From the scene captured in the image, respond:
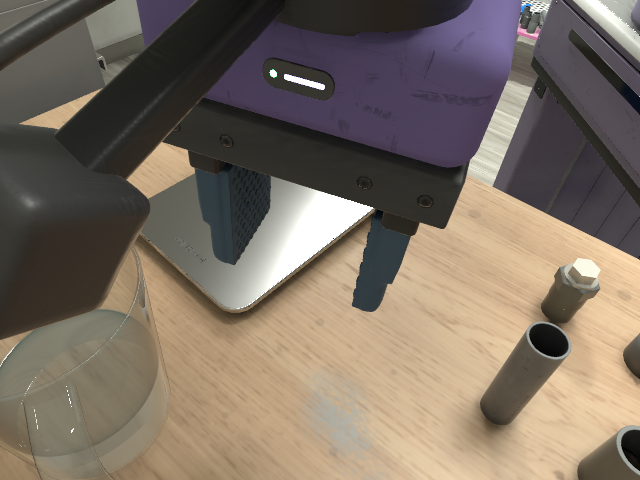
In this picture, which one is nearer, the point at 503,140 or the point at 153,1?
the point at 153,1

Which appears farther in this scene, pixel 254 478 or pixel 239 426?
pixel 239 426

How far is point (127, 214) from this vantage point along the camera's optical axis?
73mm

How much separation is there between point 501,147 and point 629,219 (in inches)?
36.69

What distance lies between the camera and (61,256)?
0.217ft

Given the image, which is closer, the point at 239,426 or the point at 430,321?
the point at 239,426

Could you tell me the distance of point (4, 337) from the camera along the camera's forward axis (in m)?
0.07

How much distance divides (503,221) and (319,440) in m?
0.30

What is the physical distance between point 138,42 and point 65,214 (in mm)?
2719

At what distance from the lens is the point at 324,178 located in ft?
0.47

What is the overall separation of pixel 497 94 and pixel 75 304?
9.6 cm

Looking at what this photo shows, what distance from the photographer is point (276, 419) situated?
0.36 metres

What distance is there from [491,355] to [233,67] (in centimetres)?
35.4

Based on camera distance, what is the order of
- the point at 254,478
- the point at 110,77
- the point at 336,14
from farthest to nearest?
the point at 110,77 > the point at 254,478 > the point at 336,14

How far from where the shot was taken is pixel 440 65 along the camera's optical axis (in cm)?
10.7

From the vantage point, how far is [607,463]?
31.0cm

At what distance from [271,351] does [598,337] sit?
28.2 centimetres

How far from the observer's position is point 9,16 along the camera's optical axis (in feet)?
1.94

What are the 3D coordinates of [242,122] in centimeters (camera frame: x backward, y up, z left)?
(-13.8, 3.3, 2.2)

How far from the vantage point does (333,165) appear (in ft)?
0.45

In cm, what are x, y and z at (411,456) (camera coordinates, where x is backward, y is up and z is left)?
(-34.6, -15.4, -6.5)

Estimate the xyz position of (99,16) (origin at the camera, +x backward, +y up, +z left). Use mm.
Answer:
(-2233, 1026, 1012)

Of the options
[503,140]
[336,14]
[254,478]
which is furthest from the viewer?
[503,140]
